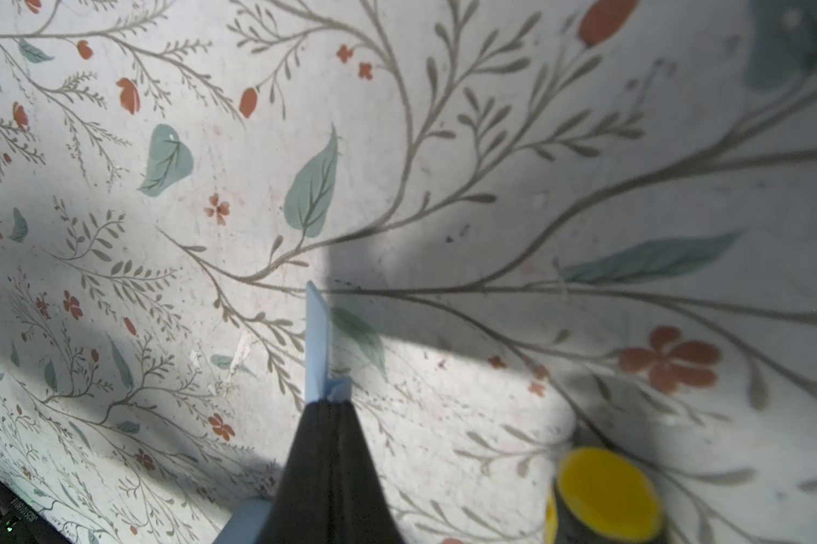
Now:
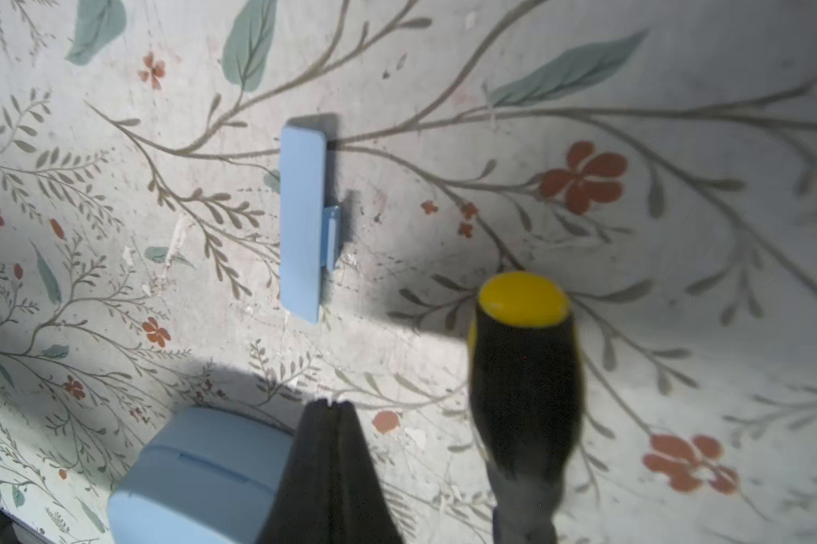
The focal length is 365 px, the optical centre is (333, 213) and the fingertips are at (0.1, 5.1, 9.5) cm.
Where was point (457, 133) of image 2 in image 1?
[526, 300]
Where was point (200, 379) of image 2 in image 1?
[264, 475]
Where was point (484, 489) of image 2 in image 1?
out of view
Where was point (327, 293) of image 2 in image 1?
[390, 422]
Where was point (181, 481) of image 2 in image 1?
out of view
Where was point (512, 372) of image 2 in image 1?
out of view
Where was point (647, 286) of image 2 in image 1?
[750, 475]
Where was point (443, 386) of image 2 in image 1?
[515, 527]
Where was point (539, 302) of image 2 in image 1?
[628, 515]
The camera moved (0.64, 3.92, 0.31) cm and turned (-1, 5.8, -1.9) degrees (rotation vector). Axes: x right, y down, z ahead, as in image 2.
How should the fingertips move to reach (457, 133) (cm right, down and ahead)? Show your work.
In image 1: (526, 300)
Lens distortion: small
Without the rotation = (526, 300) rotated by (1, -5.8, 1.9) degrees = (478, 295)
Disparity in y = 295 - 133 = 162 px
Pixels from centre = 295 - 213 = 82 px
Depth = (focal length * move down - pixels from centre * move ahead) / disparity = (365 * 3.92 - 82 * 0.31) / 162 = (1430.8 - 25.42) / 162 = 1405.38 / 162 = 8.7 cm
Right of the camera = (x - centre x) * depth / focal length = (457 - 333) * 8.7 / 365 = 3.0 cm
Down from the camera = (y - centre y) * depth / focal length = (133 - 213) * 8.7 / 365 = -1.9 cm
Offset = (right, down, depth) - fingertips = (3.0, -1.9, 8.7) - (0.1, 5.1, 9.5) = (2.9, -7.0, -0.8) cm
Would the fingertips close on that exact spot? no
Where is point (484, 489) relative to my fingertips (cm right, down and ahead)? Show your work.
In image 1: out of view, so can't triangulate
Estimated depth ≈ 12.3 cm
Right of the camera ≈ 5.1 cm
Down from the camera ≈ 8.7 cm
Offset = (right, down, depth) - fingertips = (5.1, 8.7, 12.3) - (0.1, 5.1, 9.5) = (5.0, 3.6, 2.8) cm
Would the fingertips close on that exact spot? no
